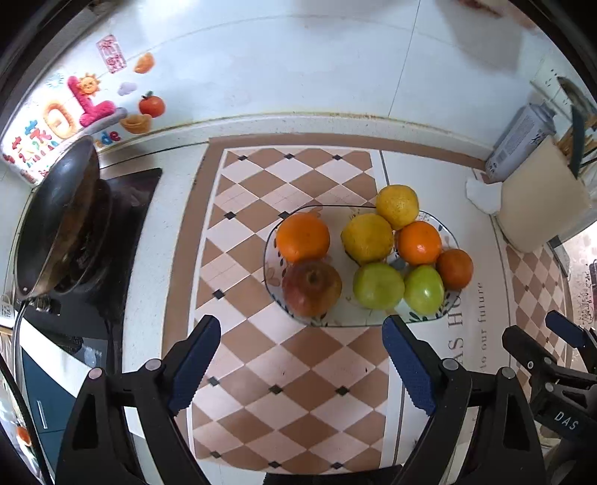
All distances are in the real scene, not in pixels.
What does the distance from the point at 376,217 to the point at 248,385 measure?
0.263 meters

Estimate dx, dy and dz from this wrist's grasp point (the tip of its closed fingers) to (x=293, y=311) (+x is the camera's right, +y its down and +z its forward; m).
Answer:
(-0.007, 0.028, 0.113)

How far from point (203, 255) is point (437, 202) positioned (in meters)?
0.394

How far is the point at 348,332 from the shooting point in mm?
276

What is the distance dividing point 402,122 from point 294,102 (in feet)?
0.672

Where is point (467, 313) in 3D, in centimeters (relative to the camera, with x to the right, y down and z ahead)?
(25.7, 9.3, 27.4)

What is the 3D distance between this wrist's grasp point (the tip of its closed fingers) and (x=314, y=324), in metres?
0.132

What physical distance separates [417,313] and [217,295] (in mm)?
266

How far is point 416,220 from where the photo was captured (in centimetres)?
27.5

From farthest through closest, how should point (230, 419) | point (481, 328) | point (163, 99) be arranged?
point (163, 99) → point (481, 328) → point (230, 419)

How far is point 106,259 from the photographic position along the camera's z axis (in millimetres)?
307

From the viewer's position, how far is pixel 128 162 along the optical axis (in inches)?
15.83

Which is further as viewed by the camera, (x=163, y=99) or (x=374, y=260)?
(x=163, y=99)

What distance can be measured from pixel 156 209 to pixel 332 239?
0.310 meters

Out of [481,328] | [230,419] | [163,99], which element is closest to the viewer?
[230,419]

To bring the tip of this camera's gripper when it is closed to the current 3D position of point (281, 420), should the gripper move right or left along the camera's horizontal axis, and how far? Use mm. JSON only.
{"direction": "left", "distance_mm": 24}

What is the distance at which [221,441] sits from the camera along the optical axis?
0.725ft

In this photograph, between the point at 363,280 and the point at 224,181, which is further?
the point at 224,181

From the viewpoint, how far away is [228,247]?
1.047ft

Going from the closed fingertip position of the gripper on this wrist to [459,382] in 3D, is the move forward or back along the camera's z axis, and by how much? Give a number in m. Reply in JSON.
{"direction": "back", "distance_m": 0.071}

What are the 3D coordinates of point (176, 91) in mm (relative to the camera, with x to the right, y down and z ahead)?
(-220, -287, 287)

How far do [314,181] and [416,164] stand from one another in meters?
0.205

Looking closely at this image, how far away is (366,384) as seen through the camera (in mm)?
250

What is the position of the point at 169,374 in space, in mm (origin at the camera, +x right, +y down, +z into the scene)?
(-50, 46, 68)

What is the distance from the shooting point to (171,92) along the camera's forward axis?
0.285 metres

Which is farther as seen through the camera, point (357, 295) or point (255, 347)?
point (255, 347)

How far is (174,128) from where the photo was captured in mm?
366
